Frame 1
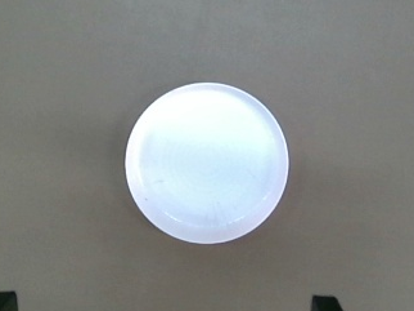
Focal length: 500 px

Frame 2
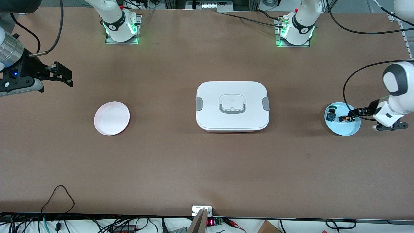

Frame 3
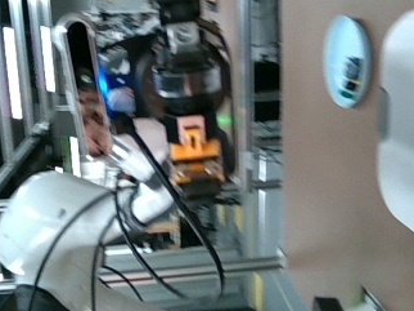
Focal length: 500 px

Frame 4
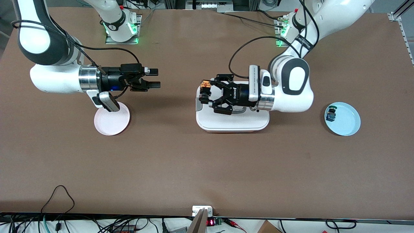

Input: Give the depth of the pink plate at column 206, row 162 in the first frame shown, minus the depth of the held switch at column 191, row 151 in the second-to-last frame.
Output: 17.5 centimeters.
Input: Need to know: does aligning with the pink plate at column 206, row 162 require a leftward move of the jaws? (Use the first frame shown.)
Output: No.
